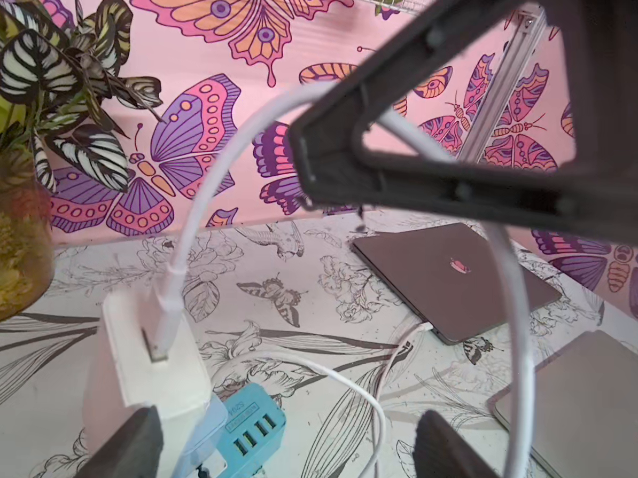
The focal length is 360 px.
Question: in the cam frame, jaws up or down toward the blue power strip at x=237, y=444
Answer: down

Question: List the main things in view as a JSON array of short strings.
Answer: ["dark closed laptop", "grey closed laptop", "white charger", "white cables", "blue slotted object", "leafy plant", "glass container", "patterned table surface", "pink butterfly backdrop", "dark gripper parts"]

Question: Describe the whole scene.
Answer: A table with a black-and-white floral and butterfly pattern holds two closed laptops, a white charger with cables, a blue object with slots and a plant in a glass container. Behind it is a pink backdrop covered in large purple, pink and orange butterflies. Dark gripper parts block some of the view at the top right and along the bottom.

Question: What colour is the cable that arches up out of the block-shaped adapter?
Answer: White

Question: If I wanted my jaws lined up with the blue power strip at x=237, y=444, how far would I slide sideways in m?
Answer: 0.041 metres left

